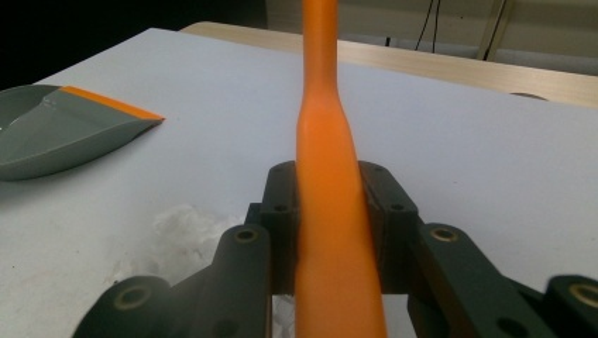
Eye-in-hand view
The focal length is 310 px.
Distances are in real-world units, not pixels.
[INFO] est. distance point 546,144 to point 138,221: 30.3 cm
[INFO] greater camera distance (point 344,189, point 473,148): point 473,148
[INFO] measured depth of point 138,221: 21.4 cm
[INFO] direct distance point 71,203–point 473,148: 31.1 cm
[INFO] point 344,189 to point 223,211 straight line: 14.4 cm
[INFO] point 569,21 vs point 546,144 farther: point 569,21
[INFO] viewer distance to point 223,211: 21.3 cm
